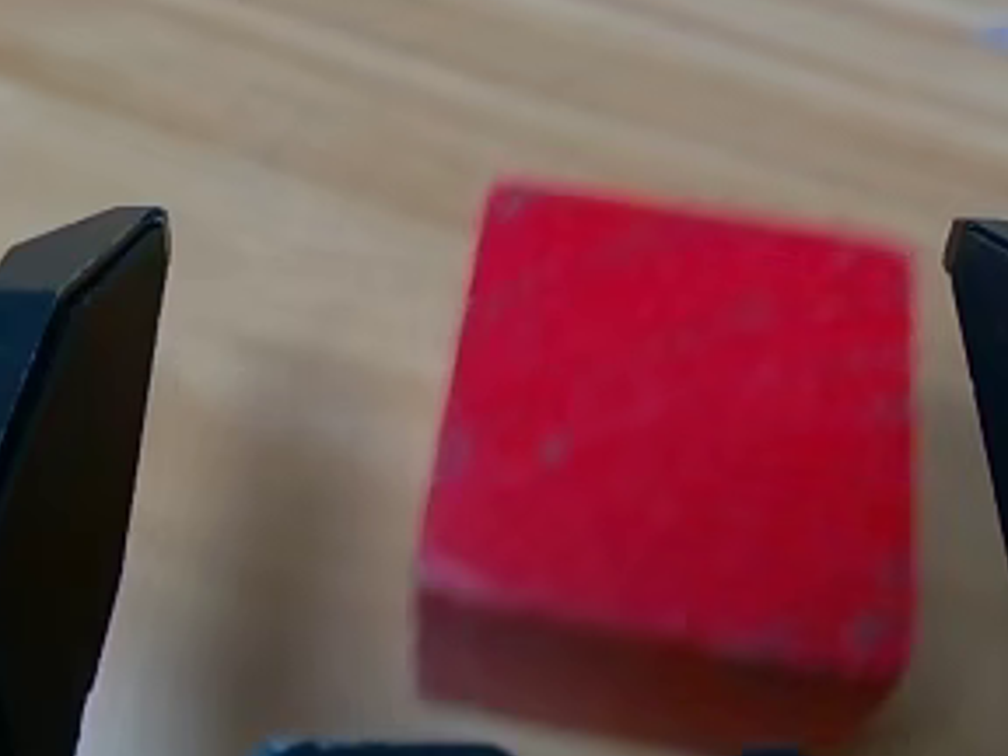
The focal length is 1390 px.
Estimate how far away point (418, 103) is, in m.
0.184
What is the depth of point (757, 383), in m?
0.120
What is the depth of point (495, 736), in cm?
13.6
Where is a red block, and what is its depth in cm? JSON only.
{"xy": [680, 428], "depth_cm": 11.8}
